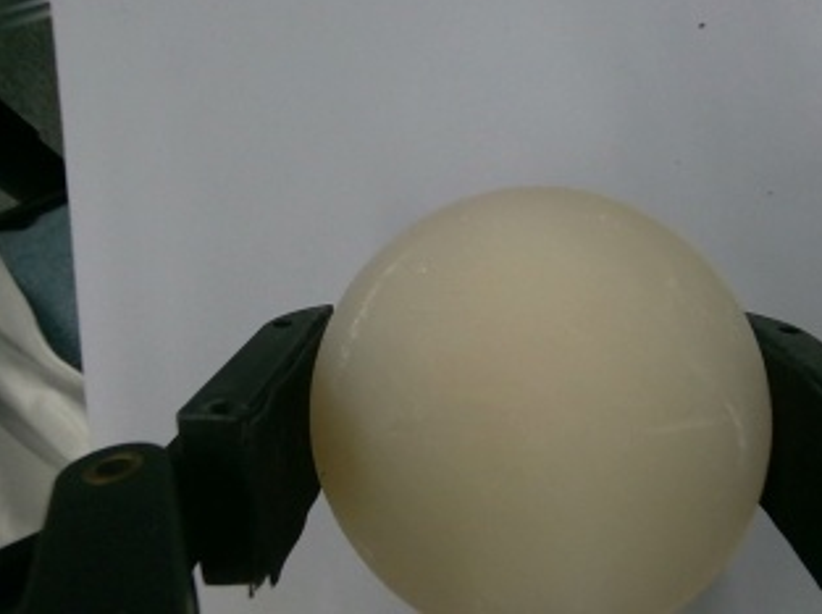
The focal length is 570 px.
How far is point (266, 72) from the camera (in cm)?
15.5
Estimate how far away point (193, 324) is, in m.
0.143
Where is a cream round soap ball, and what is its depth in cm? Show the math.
Pixel: (542, 410)
Endpoints: (313, 401), (768, 401)
Size in the image = 768 - 313 = 455 px
Physical size ≈ 6.3 cm
Depth = focal length * physical size / size in the image = 570 * 6.3 / 455 = 7.9 cm
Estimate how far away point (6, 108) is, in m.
0.387
